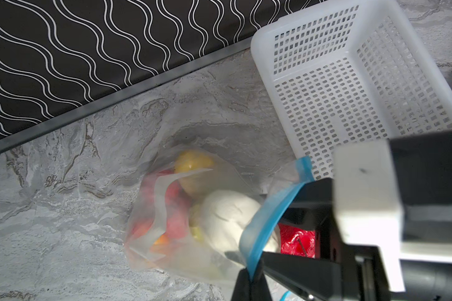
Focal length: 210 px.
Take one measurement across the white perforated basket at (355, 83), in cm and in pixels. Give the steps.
Actual size ≈ 26.4 cm
Edge pixels: (277, 113), (426, 51)
Size in the image = sqrt((426 - 277)^2 + (113 - 51)^2) = 161 px
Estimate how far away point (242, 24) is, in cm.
44.1
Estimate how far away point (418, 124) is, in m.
0.370
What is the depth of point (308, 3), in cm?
47.4
